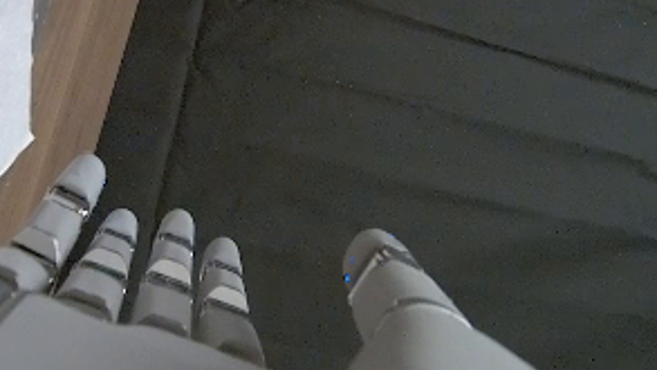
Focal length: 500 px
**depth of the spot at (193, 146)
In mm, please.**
Approximately 564 millimetres

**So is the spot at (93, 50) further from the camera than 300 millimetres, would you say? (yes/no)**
Yes

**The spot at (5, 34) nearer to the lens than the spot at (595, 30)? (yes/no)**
Yes

